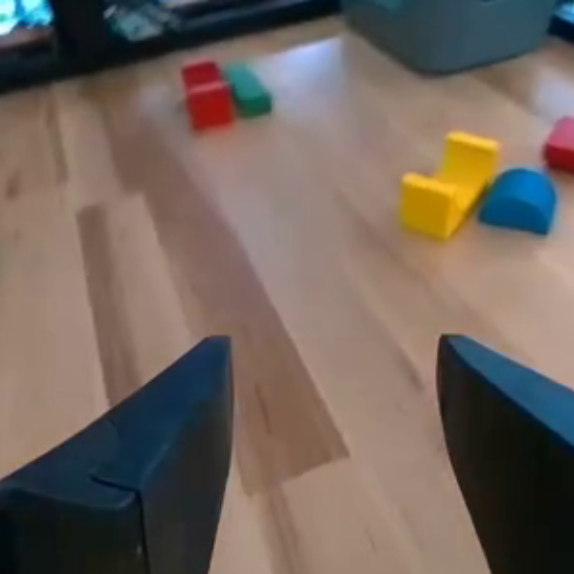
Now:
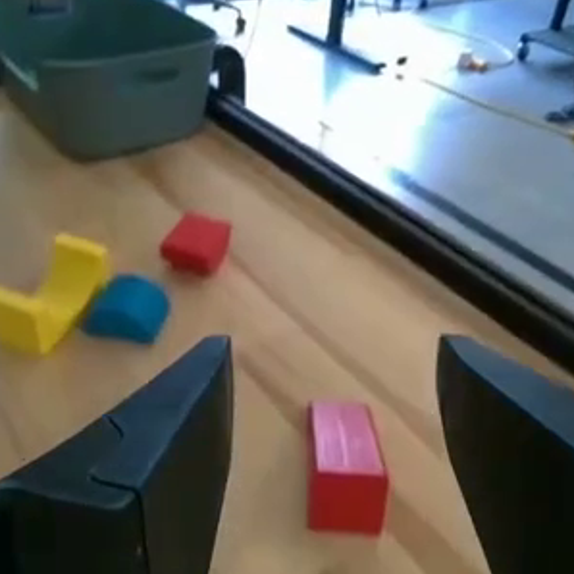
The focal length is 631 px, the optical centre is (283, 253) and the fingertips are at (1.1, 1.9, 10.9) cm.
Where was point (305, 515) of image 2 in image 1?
out of view
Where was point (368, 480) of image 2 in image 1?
out of view
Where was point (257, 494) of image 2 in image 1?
out of view
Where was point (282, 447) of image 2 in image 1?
out of view
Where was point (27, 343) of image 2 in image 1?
[433, 227]
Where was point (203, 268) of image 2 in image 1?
out of view
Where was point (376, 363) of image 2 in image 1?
out of view
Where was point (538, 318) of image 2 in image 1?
out of view
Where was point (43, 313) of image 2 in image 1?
[454, 197]
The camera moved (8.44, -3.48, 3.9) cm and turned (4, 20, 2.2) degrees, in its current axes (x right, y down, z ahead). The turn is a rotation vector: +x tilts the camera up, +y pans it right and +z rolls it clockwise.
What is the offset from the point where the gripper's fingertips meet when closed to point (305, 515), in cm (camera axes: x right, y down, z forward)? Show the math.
Match in image 1: out of view, so can't triangulate
Depth ≈ 25.1 cm
Right of the camera = (x - centre x) × depth / focal length = (305 - 283) × 25.1 / 631 = 0.9 cm
Down from the camera = (y - centre y) × depth / focal length = (515 - 253) × 25.1 / 631 = 10.4 cm
Offset = (right, down, depth) - fingertips = (0.9, 10.4, 25.1) - (1.1, 1.9, 10.9) = (-0.2, 8.5, 14.2) cm
Would the fingertips close on that exact spot? no
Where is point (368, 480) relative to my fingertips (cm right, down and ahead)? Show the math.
Match in image 1: out of view, so can't triangulate
Depth ≈ 24.1 cm
Right of the camera = (x - centre x) × depth / focal length = (368 - 283) × 24.1 / 631 = 3.2 cm
Down from the camera = (y - centre y) × depth / focal length = (480 - 253) × 24.1 / 631 = 8.7 cm
Offset = (right, down, depth) - fingertips = (3.2, 8.7, 24.1) - (1.1, 1.9, 10.9) = (2.1, 6.8, 13.2) cm
Would the fingertips close on that exact spot? no
